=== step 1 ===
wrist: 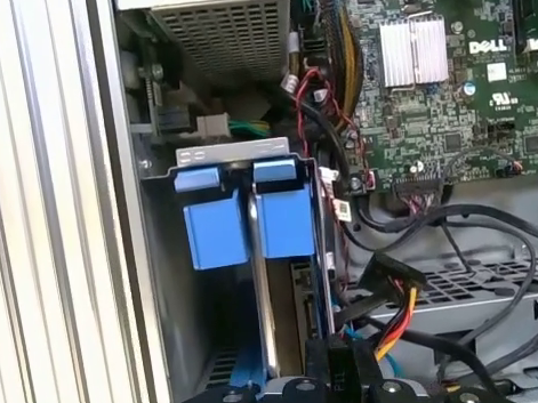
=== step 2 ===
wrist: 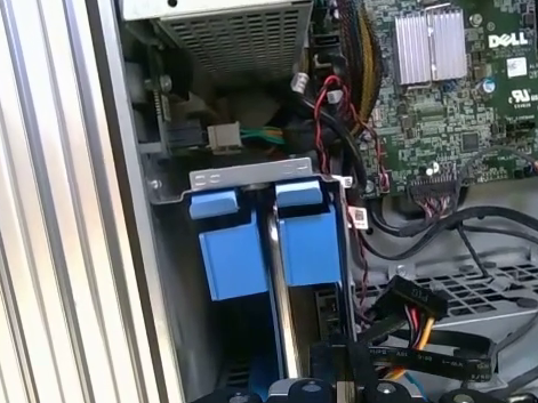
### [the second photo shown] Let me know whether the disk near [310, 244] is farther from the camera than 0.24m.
No.

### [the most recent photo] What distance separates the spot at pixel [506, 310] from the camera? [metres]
0.233

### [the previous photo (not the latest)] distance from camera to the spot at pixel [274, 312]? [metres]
0.188

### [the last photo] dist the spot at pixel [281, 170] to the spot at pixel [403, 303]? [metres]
0.067

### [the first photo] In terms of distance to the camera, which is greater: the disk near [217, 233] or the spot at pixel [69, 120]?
spot at pixel [69, 120]

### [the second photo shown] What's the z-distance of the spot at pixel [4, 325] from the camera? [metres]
0.340

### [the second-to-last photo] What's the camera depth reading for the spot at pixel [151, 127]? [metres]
0.191

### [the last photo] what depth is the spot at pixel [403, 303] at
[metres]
0.164

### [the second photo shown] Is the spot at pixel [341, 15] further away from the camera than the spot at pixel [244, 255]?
Yes.

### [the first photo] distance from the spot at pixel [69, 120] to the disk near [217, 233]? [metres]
0.217

